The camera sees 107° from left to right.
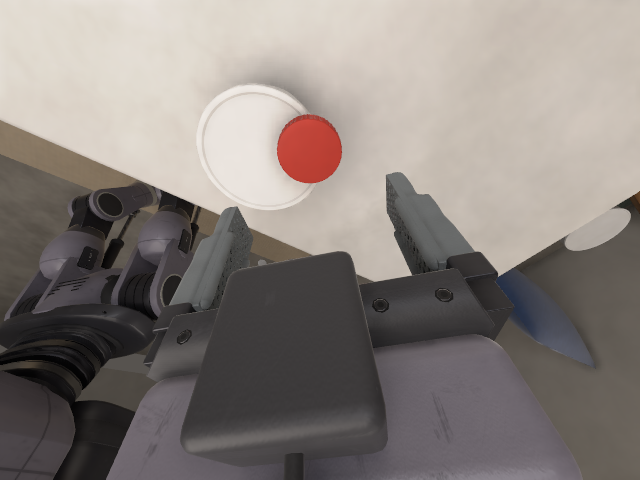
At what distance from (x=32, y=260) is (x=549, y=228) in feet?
8.21

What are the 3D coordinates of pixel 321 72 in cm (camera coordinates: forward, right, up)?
(25.8, 0.2, 18.3)

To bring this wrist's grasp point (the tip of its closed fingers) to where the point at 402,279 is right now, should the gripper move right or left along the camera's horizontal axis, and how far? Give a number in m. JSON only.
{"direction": "right", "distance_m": 0.029}

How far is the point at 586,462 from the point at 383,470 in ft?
7.14

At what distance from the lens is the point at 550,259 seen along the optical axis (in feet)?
5.64

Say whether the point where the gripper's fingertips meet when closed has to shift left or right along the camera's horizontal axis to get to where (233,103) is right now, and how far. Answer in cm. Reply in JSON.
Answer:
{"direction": "left", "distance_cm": 7.1}

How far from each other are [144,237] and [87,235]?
0.26m

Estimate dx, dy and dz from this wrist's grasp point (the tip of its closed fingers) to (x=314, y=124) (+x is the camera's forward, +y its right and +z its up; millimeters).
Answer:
(45, -1, 78)

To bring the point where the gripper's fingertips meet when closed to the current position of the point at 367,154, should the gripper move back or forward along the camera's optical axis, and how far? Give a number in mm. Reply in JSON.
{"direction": "forward", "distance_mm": 163}

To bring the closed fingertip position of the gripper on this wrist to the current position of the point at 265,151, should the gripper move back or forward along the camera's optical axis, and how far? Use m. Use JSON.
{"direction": "forward", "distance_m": 0.076}

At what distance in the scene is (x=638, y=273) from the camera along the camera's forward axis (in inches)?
53.28

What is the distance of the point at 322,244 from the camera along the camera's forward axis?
42.2cm

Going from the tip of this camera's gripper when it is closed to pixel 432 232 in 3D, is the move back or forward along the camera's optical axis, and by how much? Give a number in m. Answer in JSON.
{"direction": "back", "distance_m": 0.059}

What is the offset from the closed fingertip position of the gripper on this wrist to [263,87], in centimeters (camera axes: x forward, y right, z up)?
(4.0, -4.3, 10.7)

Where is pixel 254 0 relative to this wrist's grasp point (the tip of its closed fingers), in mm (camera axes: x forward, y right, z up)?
(63, -57, 202)

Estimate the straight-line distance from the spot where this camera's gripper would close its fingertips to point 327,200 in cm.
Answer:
21.1

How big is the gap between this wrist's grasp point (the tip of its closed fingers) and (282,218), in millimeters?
232

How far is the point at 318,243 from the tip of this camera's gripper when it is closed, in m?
0.27

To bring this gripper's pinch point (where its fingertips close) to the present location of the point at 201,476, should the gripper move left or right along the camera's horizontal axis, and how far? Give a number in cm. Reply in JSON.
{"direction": "left", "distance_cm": 2.0}

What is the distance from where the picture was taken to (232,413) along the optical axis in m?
0.04
